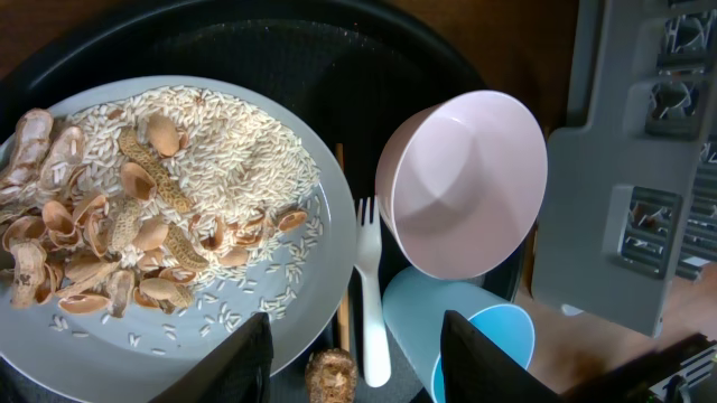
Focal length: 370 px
**Which direction, right or left, do you sweep the light-blue cup @ x=419, y=296 to get it farther from the gripper, as the camera sees it?**
right

**With pixel rows counted downward from the top edge, which has the smaller row number, the light-blue cup @ x=419, y=296 or the white fork @ x=376, y=358?**
the light-blue cup

